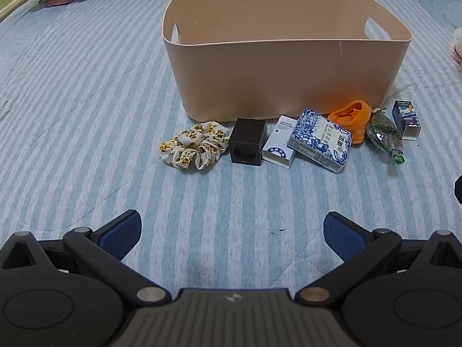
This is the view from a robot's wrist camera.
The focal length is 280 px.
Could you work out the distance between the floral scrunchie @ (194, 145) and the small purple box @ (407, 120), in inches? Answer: About 10.0 inches.
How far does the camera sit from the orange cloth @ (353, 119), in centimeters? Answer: Roughly 28.6 centimeters.
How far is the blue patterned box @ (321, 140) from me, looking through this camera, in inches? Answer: The depth is 10.8 inches.
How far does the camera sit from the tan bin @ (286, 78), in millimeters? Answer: About 279 millimeters from the camera.
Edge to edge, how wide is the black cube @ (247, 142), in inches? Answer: 1.4 inches or so.
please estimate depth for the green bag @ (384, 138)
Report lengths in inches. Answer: It's 10.8 inches away.
